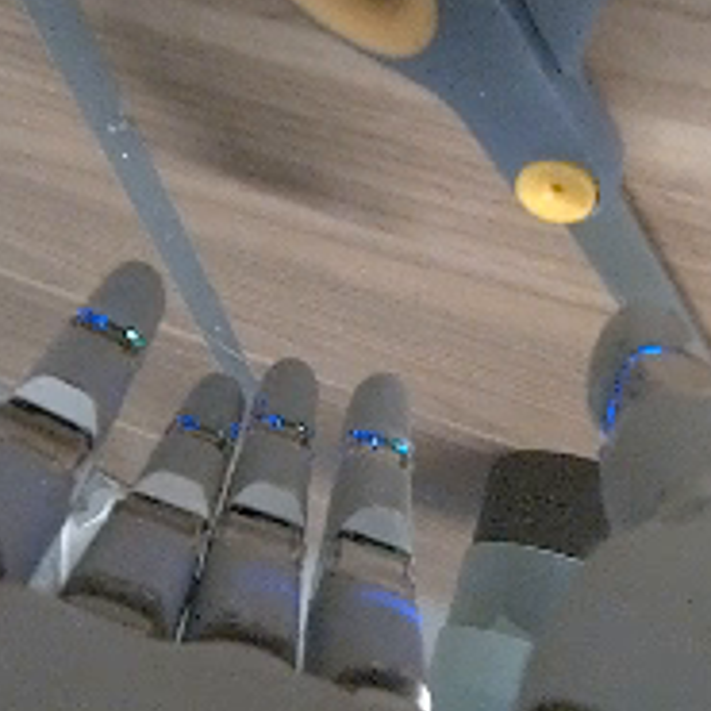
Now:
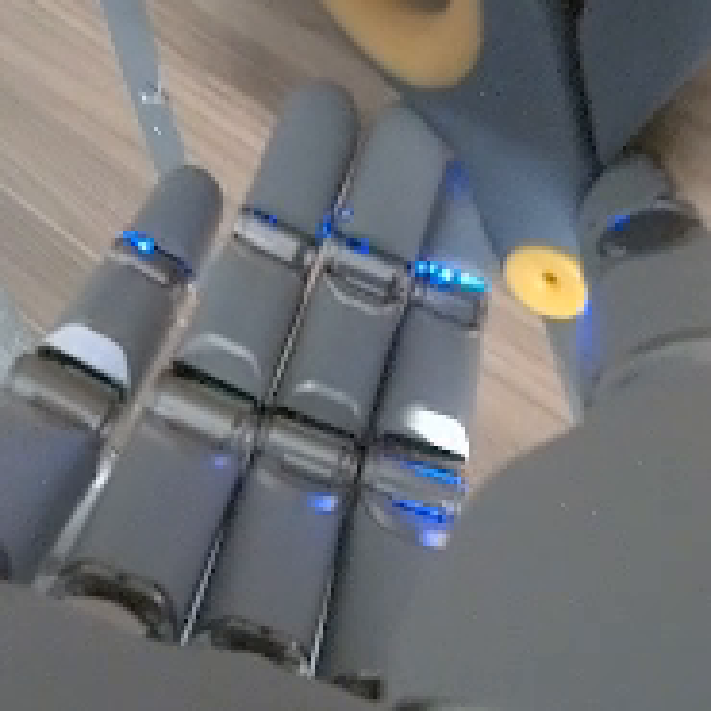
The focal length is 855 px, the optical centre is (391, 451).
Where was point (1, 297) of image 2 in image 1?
out of view
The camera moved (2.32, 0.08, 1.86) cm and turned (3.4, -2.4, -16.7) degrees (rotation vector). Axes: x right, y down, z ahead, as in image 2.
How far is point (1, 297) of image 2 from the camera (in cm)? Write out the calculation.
In image 1: out of view, so can't triangulate
Depth ≈ 57.4 cm
